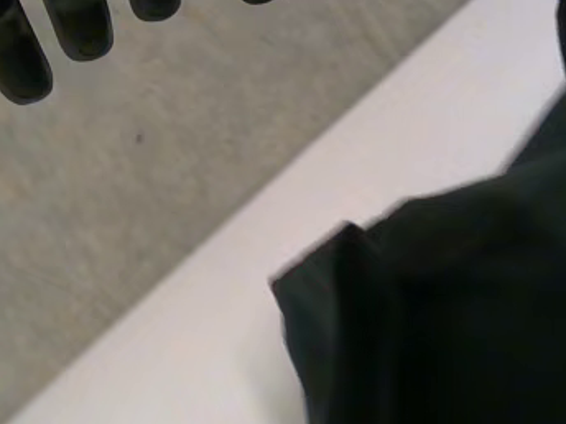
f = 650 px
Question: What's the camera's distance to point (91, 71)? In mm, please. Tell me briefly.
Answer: The distance from the camera to point (91, 71) is 502 millimetres.

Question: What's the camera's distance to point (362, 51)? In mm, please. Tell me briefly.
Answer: The distance from the camera to point (362, 51) is 556 millimetres.

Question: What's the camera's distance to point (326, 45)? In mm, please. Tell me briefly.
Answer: The distance from the camera to point (326, 45) is 547 millimetres.

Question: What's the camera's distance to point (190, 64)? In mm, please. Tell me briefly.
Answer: The distance from the camera to point (190, 64) is 521 millimetres.

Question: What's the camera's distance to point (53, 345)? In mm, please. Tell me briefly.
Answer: The distance from the camera to point (53, 345) is 541 millimetres.

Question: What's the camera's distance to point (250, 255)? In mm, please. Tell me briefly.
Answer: The distance from the camera to point (250, 255) is 465 millimetres.

